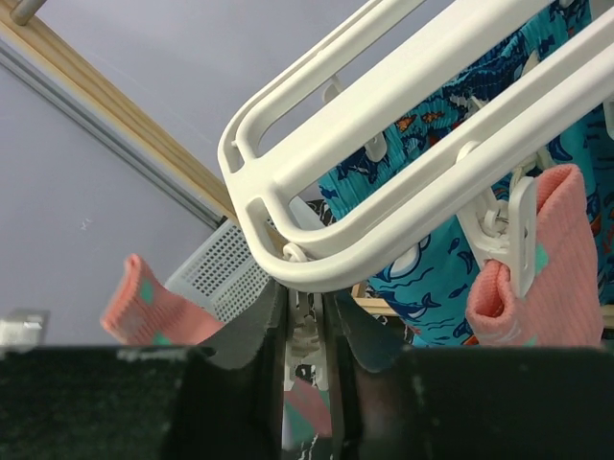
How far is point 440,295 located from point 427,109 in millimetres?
146

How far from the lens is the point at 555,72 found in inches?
4.45

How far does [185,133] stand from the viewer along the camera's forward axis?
2.518 ft

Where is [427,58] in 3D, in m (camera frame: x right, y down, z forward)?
(0.044, -0.066, 0.139)

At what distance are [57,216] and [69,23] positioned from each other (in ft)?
1.17

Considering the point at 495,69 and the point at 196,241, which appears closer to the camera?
the point at 495,69

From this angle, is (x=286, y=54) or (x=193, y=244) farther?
(x=193, y=244)

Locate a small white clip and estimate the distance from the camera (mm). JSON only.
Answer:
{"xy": [307, 335], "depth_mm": 131}

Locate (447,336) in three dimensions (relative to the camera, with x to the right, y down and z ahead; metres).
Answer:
(0.125, 0.094, 0.341)

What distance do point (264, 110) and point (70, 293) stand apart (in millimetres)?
757

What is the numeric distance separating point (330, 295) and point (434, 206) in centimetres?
4.3

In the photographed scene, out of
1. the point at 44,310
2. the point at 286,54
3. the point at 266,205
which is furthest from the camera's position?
the point at 44,310

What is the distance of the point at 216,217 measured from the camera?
41.47 inches

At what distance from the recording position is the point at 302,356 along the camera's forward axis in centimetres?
13.2

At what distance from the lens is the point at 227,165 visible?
0.537 feet

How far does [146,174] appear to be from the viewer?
2.939 feet

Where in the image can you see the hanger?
(403, 144)

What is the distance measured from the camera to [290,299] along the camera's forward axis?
124 millimetres

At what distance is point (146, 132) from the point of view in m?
0.34
